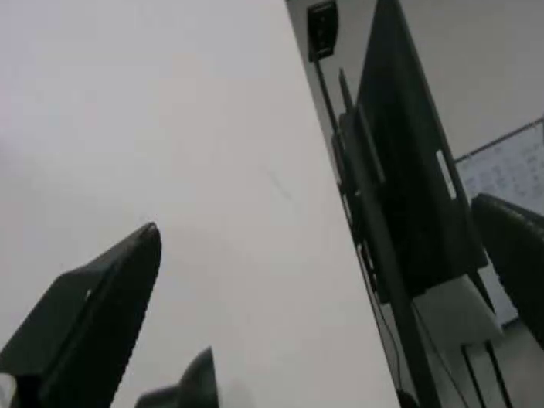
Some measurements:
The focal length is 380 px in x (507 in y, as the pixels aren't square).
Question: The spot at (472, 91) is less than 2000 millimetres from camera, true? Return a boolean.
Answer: False

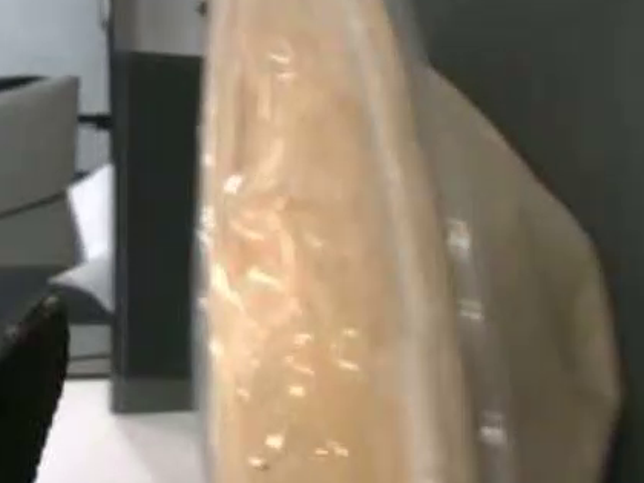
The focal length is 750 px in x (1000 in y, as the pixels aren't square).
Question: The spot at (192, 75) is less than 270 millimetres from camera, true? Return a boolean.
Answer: False

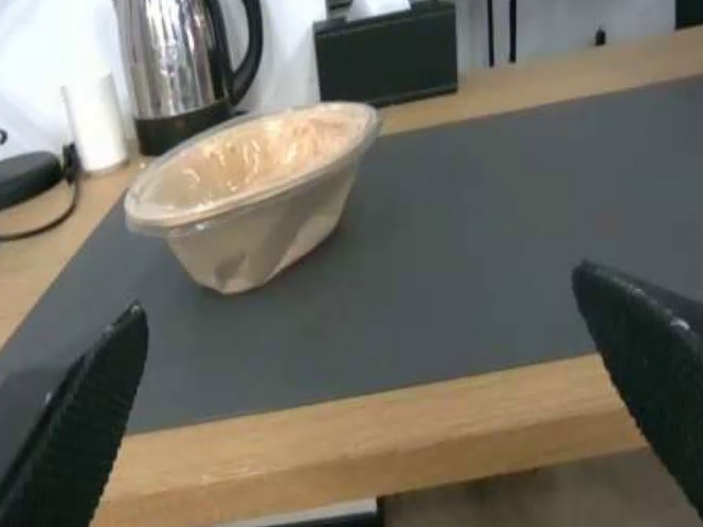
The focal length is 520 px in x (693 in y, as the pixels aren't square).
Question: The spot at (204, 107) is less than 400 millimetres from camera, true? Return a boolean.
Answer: False

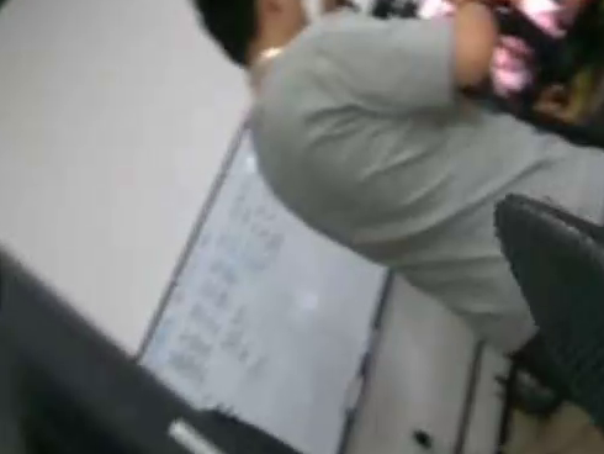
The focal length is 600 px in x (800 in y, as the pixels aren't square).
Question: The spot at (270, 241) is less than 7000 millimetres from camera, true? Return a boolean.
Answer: True

